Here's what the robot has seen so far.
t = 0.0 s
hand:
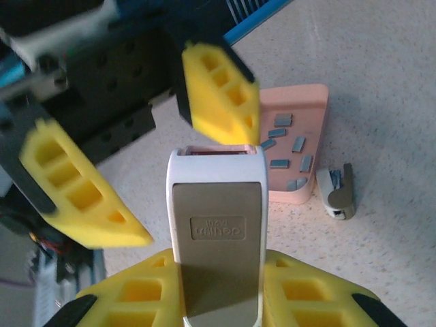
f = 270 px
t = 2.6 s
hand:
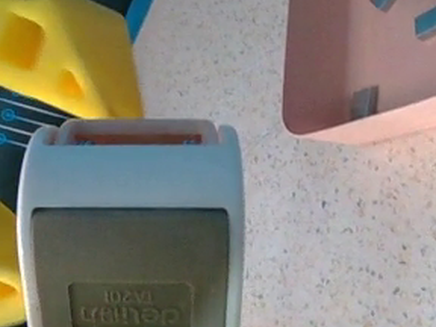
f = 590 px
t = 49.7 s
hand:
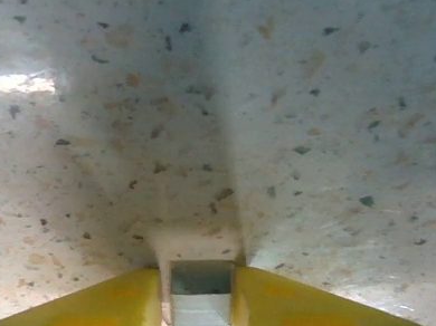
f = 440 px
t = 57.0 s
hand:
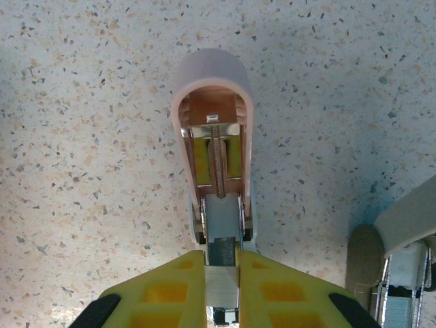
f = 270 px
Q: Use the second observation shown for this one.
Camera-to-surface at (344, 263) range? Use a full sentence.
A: The surface at (344, 263) has a depth from the camera of 33.6cm.
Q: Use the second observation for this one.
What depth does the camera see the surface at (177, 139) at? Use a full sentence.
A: The picture puts the surface at (177, 139) at a depth of 8.2cm.
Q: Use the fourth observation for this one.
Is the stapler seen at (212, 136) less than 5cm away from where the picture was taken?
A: Nope.
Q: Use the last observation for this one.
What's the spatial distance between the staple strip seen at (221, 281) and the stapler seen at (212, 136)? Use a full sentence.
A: The distance separating the staple strip seen at (221, 281) and the stapler seen at (212, 136) is roughly 5.2cm.
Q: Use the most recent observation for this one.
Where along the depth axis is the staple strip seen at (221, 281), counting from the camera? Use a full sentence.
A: From the lens, the staple strip seen at (221, 281) is about 9.5cm away.
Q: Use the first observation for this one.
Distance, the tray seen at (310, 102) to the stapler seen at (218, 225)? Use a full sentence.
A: The Euclidean distance from the tray seen at (310, 102) to the stapler seen at (218, 225) measures 38.1cm.
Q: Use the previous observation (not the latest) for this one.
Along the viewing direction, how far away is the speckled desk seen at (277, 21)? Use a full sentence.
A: The speckled desk seen at (277, 21) appears at a camera distance of 5.9cm.
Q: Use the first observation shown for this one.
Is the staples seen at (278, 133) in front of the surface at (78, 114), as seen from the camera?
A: Nope.
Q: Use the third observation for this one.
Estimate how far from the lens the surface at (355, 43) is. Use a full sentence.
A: The surface at (355, 43) appears at a camera distance of 6.2cm.
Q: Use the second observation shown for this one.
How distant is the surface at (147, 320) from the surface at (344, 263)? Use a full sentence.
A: Taking depth into account, the surface at (344, 263) and the surface at (147, 320) are 27.6cm apart.
